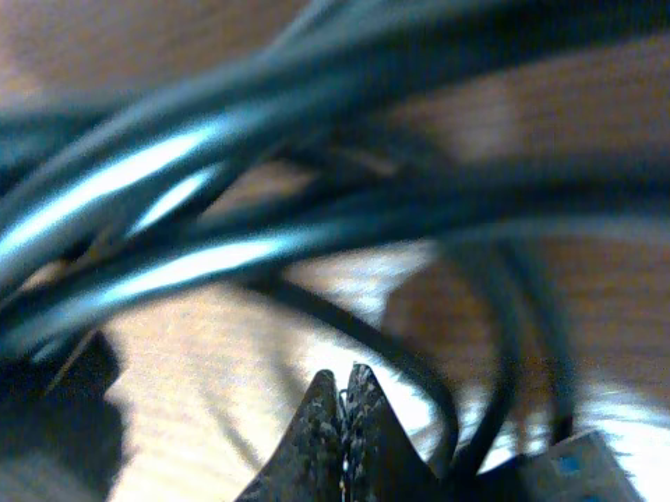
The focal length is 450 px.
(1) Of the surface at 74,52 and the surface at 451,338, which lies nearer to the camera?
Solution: The surface at 451,338.
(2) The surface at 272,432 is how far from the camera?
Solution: 13.3 centimeters.
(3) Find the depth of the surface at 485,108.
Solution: 9.1 centimeters.
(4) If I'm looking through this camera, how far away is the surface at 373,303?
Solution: 10.9 centimeters.
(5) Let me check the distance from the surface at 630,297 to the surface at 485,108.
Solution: 4.5 centimeters.
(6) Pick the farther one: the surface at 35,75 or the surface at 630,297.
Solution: The surface at 35,75.
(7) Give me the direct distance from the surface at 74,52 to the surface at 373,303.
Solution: 13.3 centimeters.
